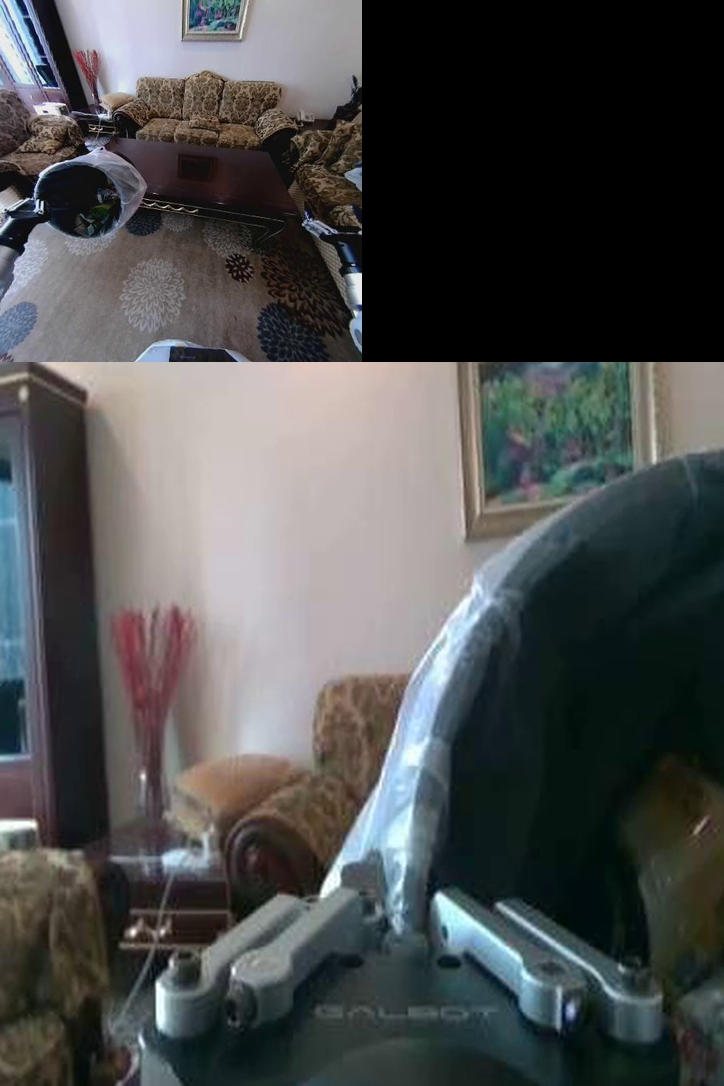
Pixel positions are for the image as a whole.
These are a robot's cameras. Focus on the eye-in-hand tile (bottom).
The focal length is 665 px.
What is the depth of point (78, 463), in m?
3.166
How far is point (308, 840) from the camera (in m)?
2.106
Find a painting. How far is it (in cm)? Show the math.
Location: (554, 409)
Edge pixels: (461, 427), (656, 415)
Size in the image = √((656 − 461)² + (427 − 415)²) = 195 px
True size ≈ 77.4 cm
Depth = focal length × true size / size in the image = 665 × 77.4 / 195 = 264.0 cm
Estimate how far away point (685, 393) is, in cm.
265.3
